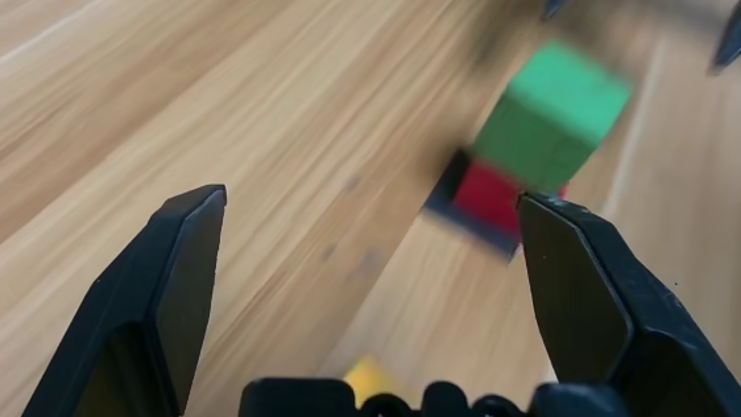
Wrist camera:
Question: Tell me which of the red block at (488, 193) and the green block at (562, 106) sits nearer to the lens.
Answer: the green block

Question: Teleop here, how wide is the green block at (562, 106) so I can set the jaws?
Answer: about 0.039 m

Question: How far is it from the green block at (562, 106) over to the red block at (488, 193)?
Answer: about 0.057 m

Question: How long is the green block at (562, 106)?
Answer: about 0.056 m

